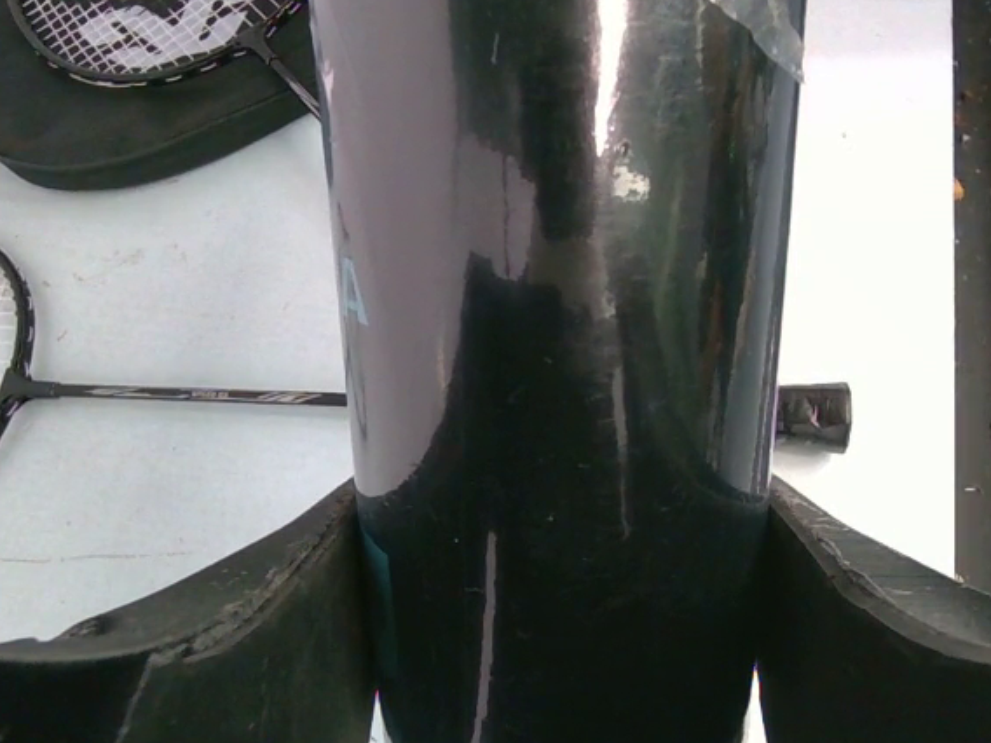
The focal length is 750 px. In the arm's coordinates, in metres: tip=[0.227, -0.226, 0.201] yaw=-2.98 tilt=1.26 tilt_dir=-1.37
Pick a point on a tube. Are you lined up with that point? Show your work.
Tube: pixel (550, 232)
Spot straight below the gripper: (570, 480)
Error right in the picture ≈ 0.007 m (measured in the arm's xy plane; from this camera angle, the point appears left of the landing spot)
Error up in the picture ≈ 0.008 m
Picture right, in the arm's axes = (cos(yaw), sin(yaw)) = (cos(-2.98), sin(-2.98)) = (-0.987, -0.161)
Picture up, in the arm's axes = (-sin(yaw), cos(yaw)) = (0.161, -0.987)
Move = error right × picture right + error up × picture up = 0.007 × (-0.987, -0.161) + 0.008 × (0.161, -0.987) = (-0.006, -0.009) m
Target = tip + move = (0.227, -0.226) + (-0.006, -0.009) = (0.221, -0.235) m
Length of the move = √((-0.006)² + (-0.009)²) = 0.011 m
Lined up (within 0.02 m)? 0.011 < 0.02, so yes
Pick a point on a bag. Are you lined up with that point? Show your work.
Bag: pixel (98, 136)
Spot straight below the gripper: (570, 480)
Error right in the picture ≈ -0.289 m
Error up in the picture ≈ 0.250 m
Picture right, in the arm's axes = (cos(yaw), sin(yaw)) = (cos(-2.98), sin(-2.98)) = (-0.987, -0.161)
Picture up, in the arm's axes = (-sin(yaw), cos(yaw)) = (0.161, -0.987)
Move = error right × picture right + error up × picture up = -0.289 × (-0.987, -0.161) + 0.250 × (0.161, -0.987) = (0.325, -0.200) m
Target = tip + move = (0.227, -0.226) + (0.325, -0.200) = (0.552, -0.426) m
Length of the move = √(0.325² + (-0.200)²) = 0.382 m
Lined up (within 0.02 m)? 0.382 ≥ 0.02, so no
